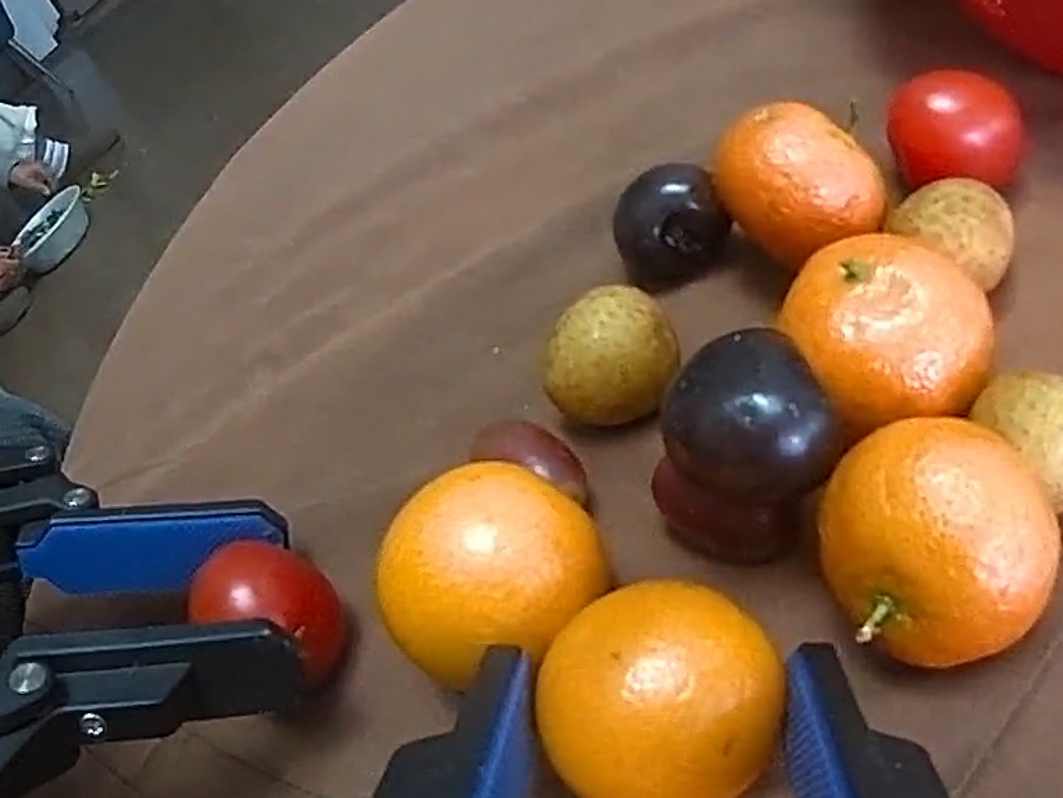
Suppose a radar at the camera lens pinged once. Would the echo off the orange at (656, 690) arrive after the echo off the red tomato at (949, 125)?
no
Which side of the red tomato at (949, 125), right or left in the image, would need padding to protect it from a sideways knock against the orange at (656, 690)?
left
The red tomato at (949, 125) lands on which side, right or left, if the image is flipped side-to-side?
left
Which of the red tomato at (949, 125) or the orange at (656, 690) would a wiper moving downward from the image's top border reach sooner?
the red tomato
